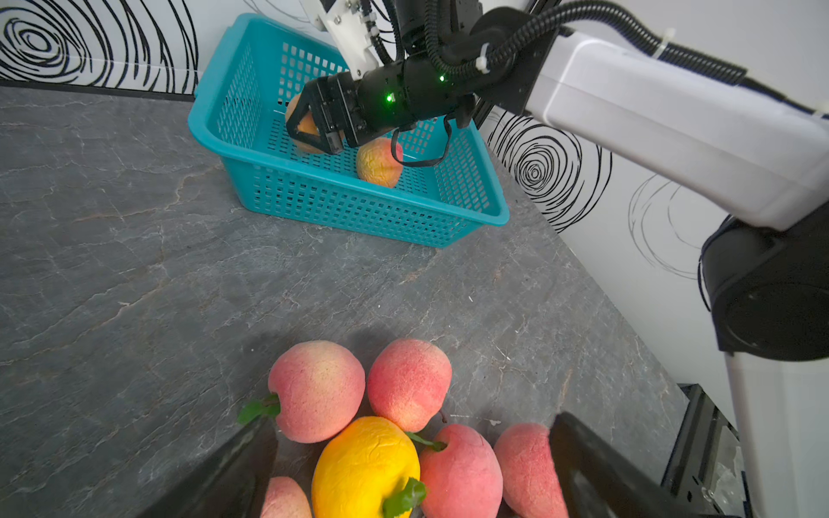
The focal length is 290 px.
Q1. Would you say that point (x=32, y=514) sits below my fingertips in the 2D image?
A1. yes

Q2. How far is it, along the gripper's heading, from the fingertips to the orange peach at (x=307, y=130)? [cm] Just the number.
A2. 30.8

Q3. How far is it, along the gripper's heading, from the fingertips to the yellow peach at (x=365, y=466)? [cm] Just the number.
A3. 5.6

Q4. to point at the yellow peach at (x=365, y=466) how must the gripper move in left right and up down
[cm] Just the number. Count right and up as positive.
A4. [-3.2, -11.9]

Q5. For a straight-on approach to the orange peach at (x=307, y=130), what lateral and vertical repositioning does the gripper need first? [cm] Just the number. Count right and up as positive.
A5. [-12.4, 6.4]

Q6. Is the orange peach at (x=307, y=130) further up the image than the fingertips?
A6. yes

